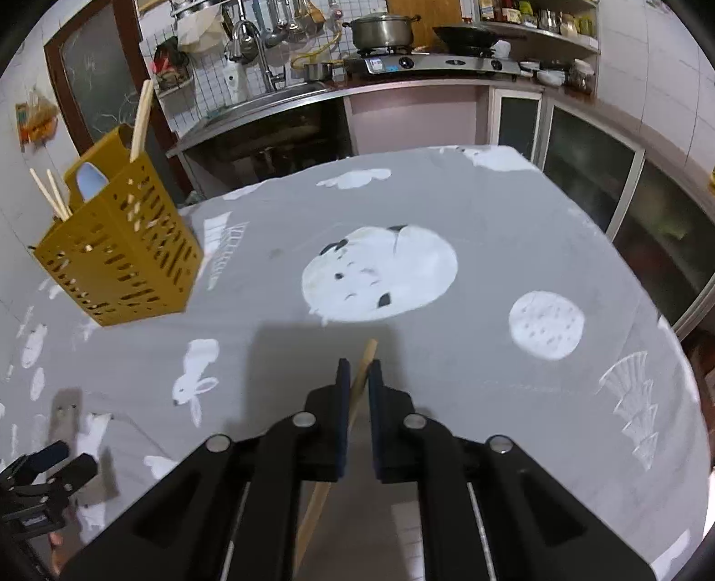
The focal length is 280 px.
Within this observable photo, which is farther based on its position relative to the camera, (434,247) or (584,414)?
(434,247)

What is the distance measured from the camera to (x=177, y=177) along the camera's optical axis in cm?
125.1

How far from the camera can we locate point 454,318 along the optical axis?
0.561 ft

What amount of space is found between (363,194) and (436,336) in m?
0.166

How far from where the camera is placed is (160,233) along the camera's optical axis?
0.194 meters

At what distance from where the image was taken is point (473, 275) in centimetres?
19.0

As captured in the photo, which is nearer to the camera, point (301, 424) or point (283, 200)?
point (301, 424)

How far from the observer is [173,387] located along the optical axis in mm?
166

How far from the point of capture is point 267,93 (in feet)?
3.318

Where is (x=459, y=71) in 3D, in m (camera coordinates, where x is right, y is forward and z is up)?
(0.392, 0.786, 0.845)

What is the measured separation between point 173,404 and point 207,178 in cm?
99.3

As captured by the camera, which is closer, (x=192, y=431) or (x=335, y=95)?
(x=192, y=431)

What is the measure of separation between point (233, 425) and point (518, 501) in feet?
0.514

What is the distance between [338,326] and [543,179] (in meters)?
0.292

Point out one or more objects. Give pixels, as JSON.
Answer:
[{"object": "chopstick", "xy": [351, 404]}]

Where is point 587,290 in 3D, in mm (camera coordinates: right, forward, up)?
(177, 162, 0)

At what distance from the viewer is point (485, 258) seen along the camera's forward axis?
7.81 inches

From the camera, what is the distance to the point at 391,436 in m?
0.075
